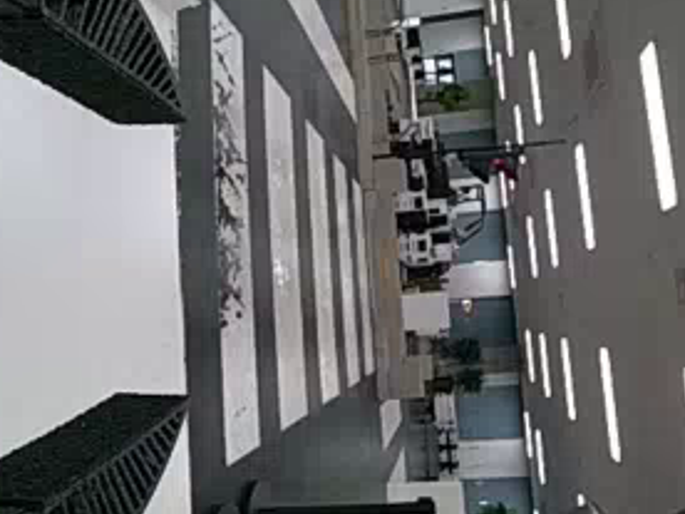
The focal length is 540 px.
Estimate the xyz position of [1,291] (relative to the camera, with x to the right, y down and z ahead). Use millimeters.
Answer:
(-259, 27, 425)

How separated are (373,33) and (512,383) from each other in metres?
9.965

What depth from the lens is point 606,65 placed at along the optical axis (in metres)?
5.114

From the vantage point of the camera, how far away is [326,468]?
400.4 centimetres

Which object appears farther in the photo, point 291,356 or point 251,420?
point 291,356

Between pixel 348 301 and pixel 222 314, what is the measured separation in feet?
9.376

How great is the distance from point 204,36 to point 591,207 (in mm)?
4965

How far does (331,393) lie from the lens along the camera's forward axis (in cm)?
436.3

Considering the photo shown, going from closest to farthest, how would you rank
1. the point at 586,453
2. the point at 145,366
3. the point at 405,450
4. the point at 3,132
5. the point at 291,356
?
the point at 3,132 < the point at 145,366 < the point at 291,356 < the point at 586,453 < the point at 405,450

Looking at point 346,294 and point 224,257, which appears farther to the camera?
point 346,294

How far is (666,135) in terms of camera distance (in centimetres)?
381.2

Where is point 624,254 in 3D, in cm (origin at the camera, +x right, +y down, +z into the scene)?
(274.1, -2.3, 505.8)

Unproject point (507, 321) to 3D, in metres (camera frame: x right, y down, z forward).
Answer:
(4.324, 1.692, 13.846)

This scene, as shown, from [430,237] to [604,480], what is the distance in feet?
15.795

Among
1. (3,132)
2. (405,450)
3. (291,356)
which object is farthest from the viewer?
(405,450)

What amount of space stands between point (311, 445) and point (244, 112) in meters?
2.237

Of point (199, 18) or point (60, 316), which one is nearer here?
point (60, 316)

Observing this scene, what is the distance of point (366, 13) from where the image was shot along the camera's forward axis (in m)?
7.385

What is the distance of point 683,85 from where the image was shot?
137.20 inches

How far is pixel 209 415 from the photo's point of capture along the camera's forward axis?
233.9cm

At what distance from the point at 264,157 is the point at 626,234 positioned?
359.5 centimetres

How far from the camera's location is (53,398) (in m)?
0.466

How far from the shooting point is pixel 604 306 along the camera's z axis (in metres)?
5.871
